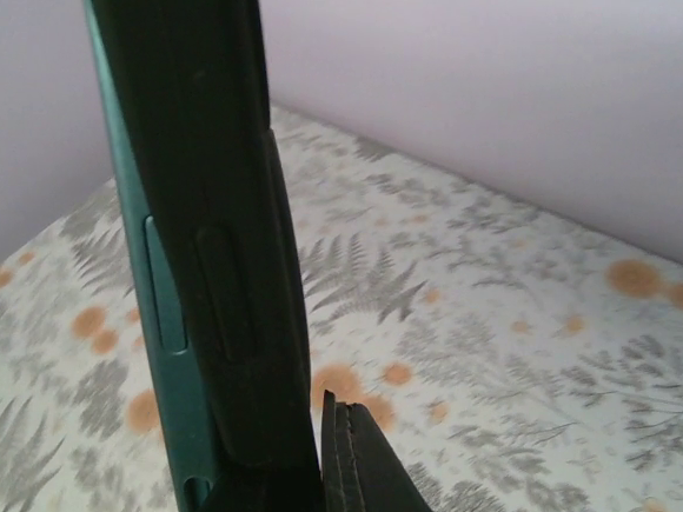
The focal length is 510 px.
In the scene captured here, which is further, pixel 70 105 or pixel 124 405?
pixel 70 105

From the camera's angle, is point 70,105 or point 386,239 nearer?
point 386,239

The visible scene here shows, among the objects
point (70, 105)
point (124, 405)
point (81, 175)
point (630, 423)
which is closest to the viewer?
point (630, 423)

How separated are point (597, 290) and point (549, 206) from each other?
0.104 m

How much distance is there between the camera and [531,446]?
367 mm

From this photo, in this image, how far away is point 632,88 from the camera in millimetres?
368

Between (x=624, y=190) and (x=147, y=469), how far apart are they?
18.09 inches

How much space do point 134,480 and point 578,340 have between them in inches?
14.89

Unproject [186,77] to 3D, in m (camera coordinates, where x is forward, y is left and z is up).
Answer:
(0.042, 0.013, 0.015)

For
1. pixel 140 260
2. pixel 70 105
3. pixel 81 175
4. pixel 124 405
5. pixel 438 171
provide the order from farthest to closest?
pixel 81 175 → pixel 70 105 → pixel 438 171 → pixel 124 405 → pixel 140 260

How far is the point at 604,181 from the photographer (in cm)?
44.1

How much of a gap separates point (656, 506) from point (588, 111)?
279 mm

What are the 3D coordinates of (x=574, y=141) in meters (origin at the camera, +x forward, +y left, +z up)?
(0.434, -0.192, 0.095)

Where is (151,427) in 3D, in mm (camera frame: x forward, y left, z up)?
(435, 169, -152)

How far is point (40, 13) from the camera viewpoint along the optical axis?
59.4 cm

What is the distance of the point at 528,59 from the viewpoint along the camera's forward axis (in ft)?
1.338

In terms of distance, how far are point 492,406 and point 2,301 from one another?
1.837 ft

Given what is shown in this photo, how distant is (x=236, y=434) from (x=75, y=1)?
2.402ft

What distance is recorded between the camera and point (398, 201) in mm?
547

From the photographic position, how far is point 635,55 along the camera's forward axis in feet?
1.147

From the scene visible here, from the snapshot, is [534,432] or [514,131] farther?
[514,131]

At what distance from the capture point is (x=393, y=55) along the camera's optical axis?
507 mm

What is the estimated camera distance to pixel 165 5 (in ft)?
0.129
